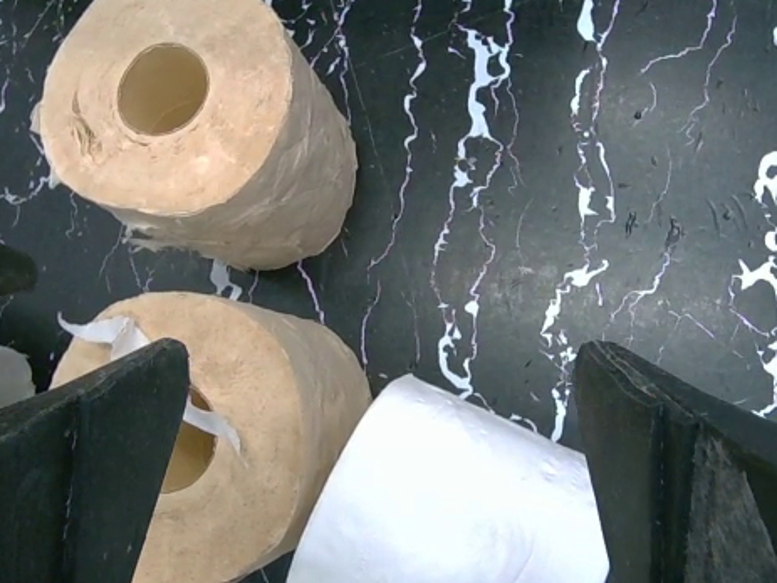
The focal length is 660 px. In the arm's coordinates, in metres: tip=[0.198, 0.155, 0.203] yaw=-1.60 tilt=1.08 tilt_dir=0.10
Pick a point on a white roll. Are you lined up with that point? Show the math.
White roll: at (450, 556)
Spot straight below the gripper: (477, 380)
Gap right in the picture ≈ 0.002 m
Gap up in the picture ≈ -0.063 m
Picture right, in the arm's axes = (cos(yaw), sin(yaw)) = (cos(-1.60), sin(-1.60)) = (-0.029, -1.000)
Picture up, in the arm's axes = (-sin(yaw), cos(yaw)) = (1.000, -0.029)
Move = gap right × picture right + gap up × picture up = 0.002 × (-0.029, -1.000) + (-0.063) × (1.000, -0.029) = (-0.063, 0.000) m
New position = tip + move = (0.198, 0.155) + (-0.063, 0.000) = (0.135, 0.155) m
Distance to move = √((-0.063)² + 0.000²) = 0.063 m
Lined up (within 0.02 m)? 0.063 ≥ 0.02, so no
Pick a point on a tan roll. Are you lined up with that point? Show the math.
Tan roll: at (237, 183)
Spot straight below the gripper: (477, 380)
Gap right in the picture ≈ -0.079 m
Gap up in the picture ≈ 0.072 m
Picture right, in the arm's axes = (cos(yaw), sin(yaw)) = (cos(-1.60), sin(-1.60)) = (-0.029, -1.000)
Picture up, in the arm's axes = (-sin(yaw), cos(yaw)) = (1.000, -0.029)
Move = gap right × picture right + gap up × picture up = -0.079 × (-0.029, -1.000) + 0.072 × (1.000, -0.029) = (0.074, 0.077) m
New position = tip + move = (0.198, 0.155) + (0.074, 0.077) = (0.272, 0.232) m
Distance to move = √(0.074² + 0.077²) = 0.107 m
Lined up (within 0.02 m)? 0.107 ≥ 0.02, so no
